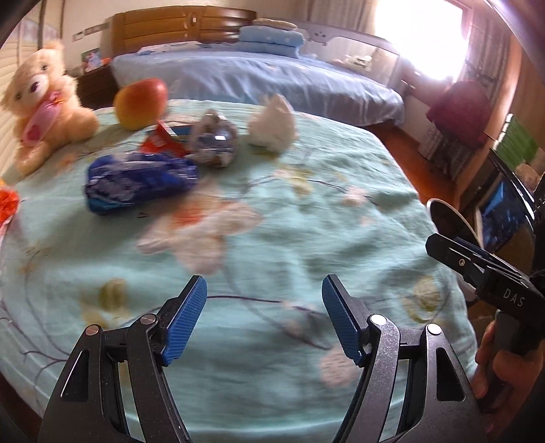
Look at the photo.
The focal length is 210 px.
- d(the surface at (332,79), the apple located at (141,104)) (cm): 74
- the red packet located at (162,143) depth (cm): 19
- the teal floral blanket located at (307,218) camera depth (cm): 19
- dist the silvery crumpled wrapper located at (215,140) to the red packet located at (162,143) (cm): 6
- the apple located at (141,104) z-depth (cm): 23
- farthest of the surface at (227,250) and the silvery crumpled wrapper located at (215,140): silvery crumpled wrapper located at (215,140)
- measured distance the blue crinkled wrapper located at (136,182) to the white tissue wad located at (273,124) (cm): 16
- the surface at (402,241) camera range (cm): 19
